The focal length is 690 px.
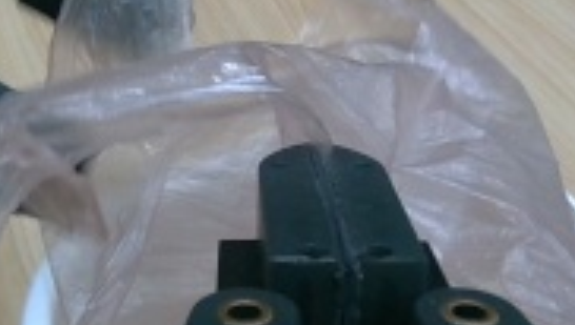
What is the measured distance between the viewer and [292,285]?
0.263 ft

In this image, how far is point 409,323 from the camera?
74 mm

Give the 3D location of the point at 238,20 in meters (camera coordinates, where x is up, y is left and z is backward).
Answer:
(0.092, 0.032, -0.442)

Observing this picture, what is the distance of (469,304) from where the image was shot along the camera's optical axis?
0.074 meters

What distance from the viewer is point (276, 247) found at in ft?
0.269

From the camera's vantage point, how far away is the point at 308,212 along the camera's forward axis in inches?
3.56

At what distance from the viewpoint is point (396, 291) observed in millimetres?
80

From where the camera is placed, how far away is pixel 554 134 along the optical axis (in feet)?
1.325

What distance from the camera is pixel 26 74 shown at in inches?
15.34

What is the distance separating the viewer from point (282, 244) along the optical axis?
3.25 inches
